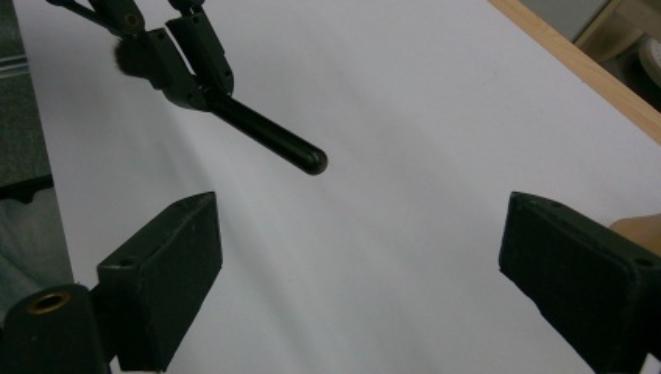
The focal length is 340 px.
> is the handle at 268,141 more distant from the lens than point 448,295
No
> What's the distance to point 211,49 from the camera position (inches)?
~6.2 in
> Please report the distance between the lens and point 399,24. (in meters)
~0.382 m
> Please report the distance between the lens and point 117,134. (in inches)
~9.8 in
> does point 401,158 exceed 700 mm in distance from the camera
No
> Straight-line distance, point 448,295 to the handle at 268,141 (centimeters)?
~15.7 cm
